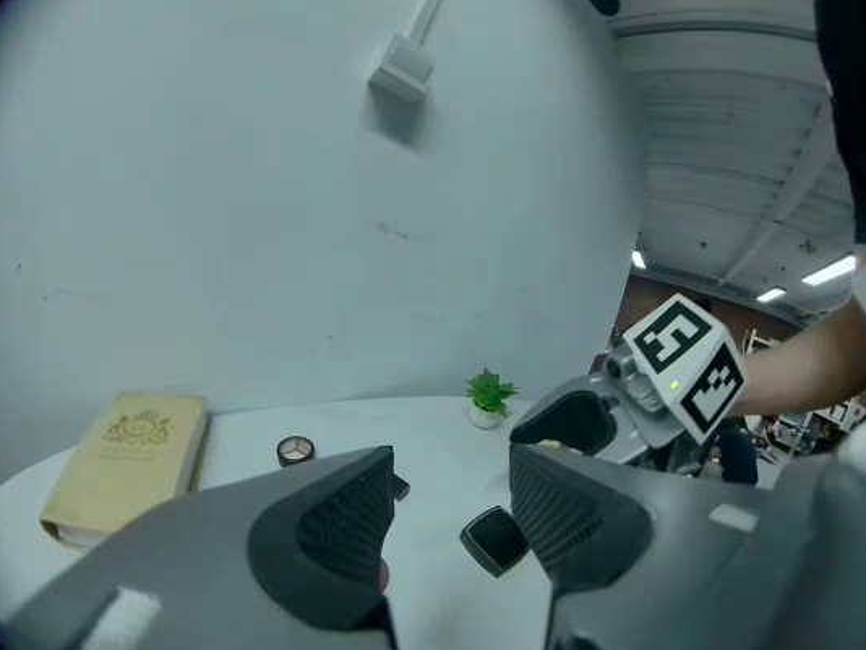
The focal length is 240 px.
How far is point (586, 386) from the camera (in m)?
0.216
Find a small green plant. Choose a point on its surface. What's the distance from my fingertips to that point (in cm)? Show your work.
Where the fingertips would meet: at (473, 444), depth ≈ 11.0 cm
Small green plant: at (488, 391), depth ≈ 43.7 cm
Ahead = object depth − fingertip depth = 43.7 − 11.0 = 32.7 cm
Right of the fingertips ≈ 5.2 cm
Down from the fingertips ≈ 5.6 cm
Distance = √(ahead² + right² + down²) = √(32.7² + 5.2² + 5.6²) = 33.6 cm
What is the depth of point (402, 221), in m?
0.395
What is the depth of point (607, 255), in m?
1.174
